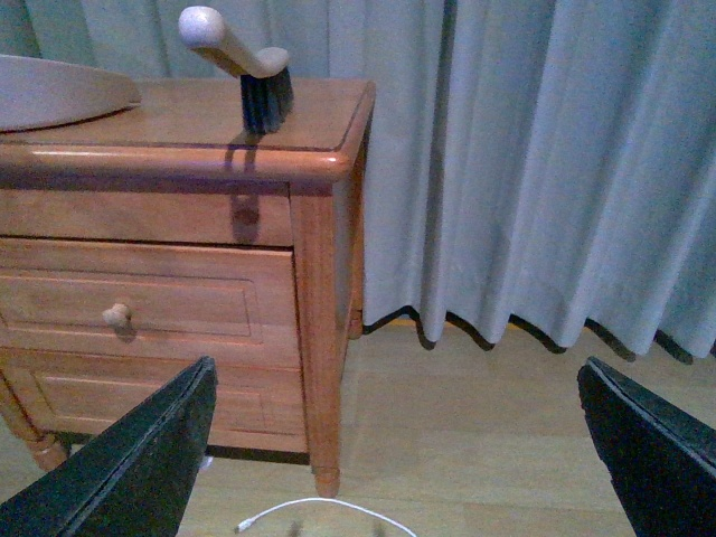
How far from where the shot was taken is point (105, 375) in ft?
1.746

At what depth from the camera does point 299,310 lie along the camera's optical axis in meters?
0.456

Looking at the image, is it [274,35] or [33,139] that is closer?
[33,139]

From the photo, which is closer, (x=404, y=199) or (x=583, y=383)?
(x=583, y=383)

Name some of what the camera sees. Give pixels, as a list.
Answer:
- white cable [304, 500]

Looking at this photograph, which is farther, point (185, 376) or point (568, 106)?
point (568, 106)

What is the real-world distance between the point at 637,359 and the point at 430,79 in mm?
757

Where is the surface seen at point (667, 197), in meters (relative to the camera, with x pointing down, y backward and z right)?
(-0.136, -0.786, 0.550)

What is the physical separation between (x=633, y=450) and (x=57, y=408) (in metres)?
0.679

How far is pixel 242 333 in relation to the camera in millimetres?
481

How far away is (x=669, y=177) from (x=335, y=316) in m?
0.679

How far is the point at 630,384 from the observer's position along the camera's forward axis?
0.088m

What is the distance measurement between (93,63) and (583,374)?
869 millimetres

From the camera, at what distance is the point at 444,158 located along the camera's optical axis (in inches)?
29.47

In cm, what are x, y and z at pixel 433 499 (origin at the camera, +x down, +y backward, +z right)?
(34.0, -66.7, 11.3)

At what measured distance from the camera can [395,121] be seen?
750 mm

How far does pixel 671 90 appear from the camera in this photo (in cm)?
69.4

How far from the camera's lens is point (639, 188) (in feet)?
2.587
